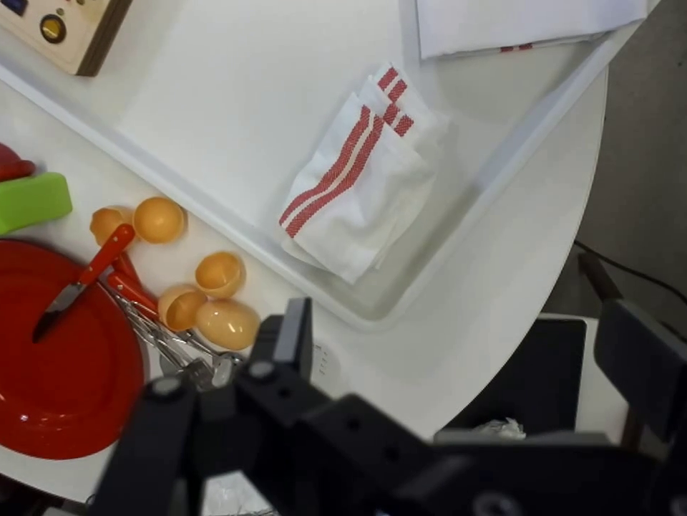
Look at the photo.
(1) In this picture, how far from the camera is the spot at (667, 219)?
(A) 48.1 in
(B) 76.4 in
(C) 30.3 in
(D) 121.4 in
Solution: A
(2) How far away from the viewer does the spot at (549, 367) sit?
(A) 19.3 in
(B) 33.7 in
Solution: B
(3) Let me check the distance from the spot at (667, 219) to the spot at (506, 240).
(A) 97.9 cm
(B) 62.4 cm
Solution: A
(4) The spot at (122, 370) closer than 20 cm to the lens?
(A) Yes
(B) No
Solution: B
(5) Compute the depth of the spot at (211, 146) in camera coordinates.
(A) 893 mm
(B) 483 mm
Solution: B
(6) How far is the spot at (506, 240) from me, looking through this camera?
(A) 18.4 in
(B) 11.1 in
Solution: A
